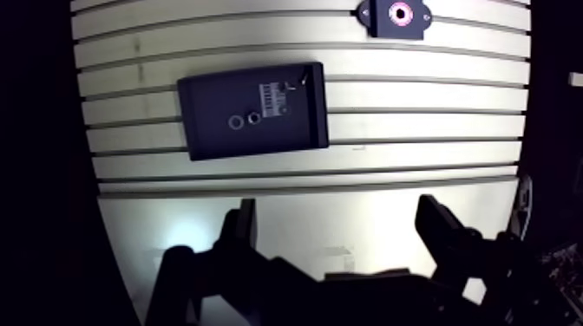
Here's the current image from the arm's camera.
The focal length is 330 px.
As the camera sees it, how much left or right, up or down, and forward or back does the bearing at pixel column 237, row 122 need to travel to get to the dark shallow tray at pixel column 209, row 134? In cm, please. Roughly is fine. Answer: 4cm left; 2cm down; 1cm forward
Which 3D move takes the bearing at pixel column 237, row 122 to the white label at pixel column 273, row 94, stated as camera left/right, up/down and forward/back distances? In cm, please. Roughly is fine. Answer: 6cm right; 4cm up; 2cm back
